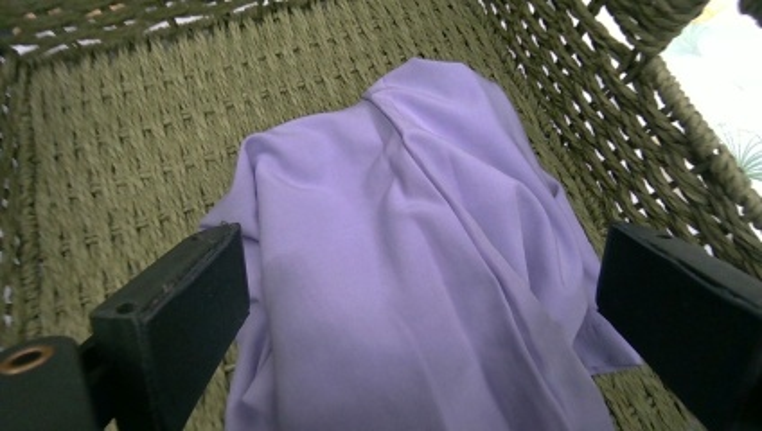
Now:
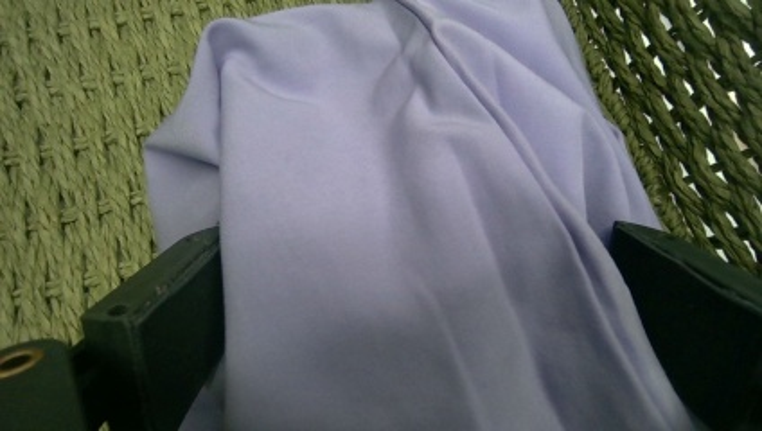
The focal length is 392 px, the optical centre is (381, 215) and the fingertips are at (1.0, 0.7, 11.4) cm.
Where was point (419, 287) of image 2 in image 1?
[400, 323]
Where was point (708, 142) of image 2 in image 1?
[630, 187]
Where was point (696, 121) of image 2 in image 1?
[619, 170]
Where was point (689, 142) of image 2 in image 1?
[618, 186]
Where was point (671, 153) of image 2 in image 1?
[608, 194]
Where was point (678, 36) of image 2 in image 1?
[597, 108]
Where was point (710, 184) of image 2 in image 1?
[636, 219]
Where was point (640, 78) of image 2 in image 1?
[578, 135]
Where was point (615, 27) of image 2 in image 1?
[555, 97]
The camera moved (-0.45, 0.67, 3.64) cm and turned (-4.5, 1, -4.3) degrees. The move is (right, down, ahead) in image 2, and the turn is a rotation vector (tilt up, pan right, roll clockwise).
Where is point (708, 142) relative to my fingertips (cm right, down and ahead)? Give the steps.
Match in image 1: (630, 187)
Lens distortion: small
With the camera's turn undone = (630, 187) rotated by (4.5, -1, 4.3) degrees = (625, 175)
Disparity in x = 625 − 708 = -83 px
Pixels from centre = 625 − 381 = 244 px
Depth = (focal length × move right − pixels from centre × move ahead) ÷ disparity = (392 × (-0.45) − 244 × 3.64) ÷ (-83) = (-176.4 − 888.16) ÷ (-83) = -1064.56 ÷ (-83) = 12.8 cm
Right of the camera = (x − centre x) × depth ÷ focal length = (708 − 381) × 12.8 ÷ 392 = 10.7 cm
Down from the camera = (y − centre y) × depth ÷ focal length = (142 − 215) × 12.8 ÷ 392 = -2.4 cm
Offset = (right, down, depth) − fingertips = (10.7, -2.4, 12.8) − (1.0, 0.7, 11.4) = (9.7, -3.1, 1.4) cm
Is that point where the fingertips would close? no
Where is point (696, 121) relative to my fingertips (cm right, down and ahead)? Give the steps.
Match in image 1: (619, 170)
Lens distortion: small
With the camera's turn undone = (619, 170) rotated by (4.5, -1, 4.3) degrees = (616, 157)
Disparity in x = 616 − 696 = -80 px
Pixels from centre = 616 − 381 = 235 px
Depth = (focal length × move right − pixels from centre × move ahead) ÷ disparity = (392 × (-0.45) − 235 × 3.64) ÷ (-80) = (-176.4 − 855.4) ÷ (-80) = -1031.8 ÷ (-80) = 12.9 cm
Right of the camera ≈ 10.5 cm
Down from the camera ≈ -3.2 cm
Offset = (right, down, depth) − fingertips = (10.5, -3.2, 12.9) − (1.0, 0.7, 11.4) = (9.5, -3.9, 1.5) cm
Is that point where the fingertips would close? no
